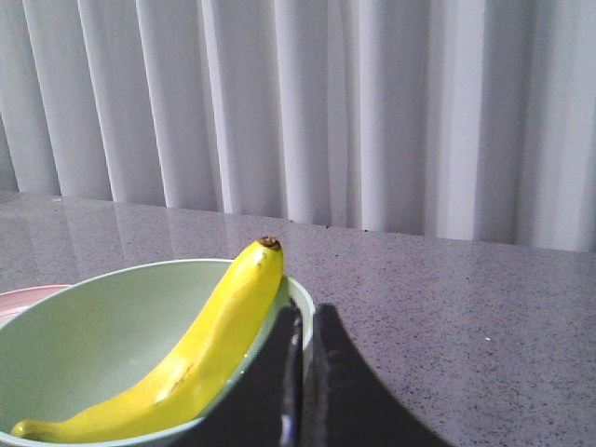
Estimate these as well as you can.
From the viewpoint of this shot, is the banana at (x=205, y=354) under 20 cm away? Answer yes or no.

No.

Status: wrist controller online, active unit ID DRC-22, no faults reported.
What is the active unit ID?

It's DRC-22.

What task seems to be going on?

The gripper seems to be putting a banana into a pale green bowl or taking it out.

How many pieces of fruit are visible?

There is one piece of fruit visible.

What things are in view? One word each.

Banana, bowl, dish, gripper, table

